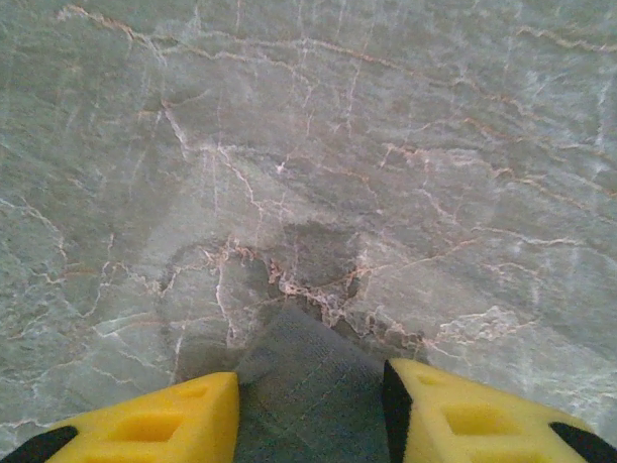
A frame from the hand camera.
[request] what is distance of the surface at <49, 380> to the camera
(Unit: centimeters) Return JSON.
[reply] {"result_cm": 10.0}
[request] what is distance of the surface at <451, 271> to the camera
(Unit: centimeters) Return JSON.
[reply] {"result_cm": 10.5}
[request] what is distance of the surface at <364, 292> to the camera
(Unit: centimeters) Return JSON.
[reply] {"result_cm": 10.4}
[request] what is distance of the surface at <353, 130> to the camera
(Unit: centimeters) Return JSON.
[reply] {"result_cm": 10.7}
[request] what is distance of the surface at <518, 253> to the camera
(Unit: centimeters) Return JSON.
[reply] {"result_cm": 10.5}
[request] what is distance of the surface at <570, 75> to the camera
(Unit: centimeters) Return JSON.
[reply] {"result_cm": 11.0}
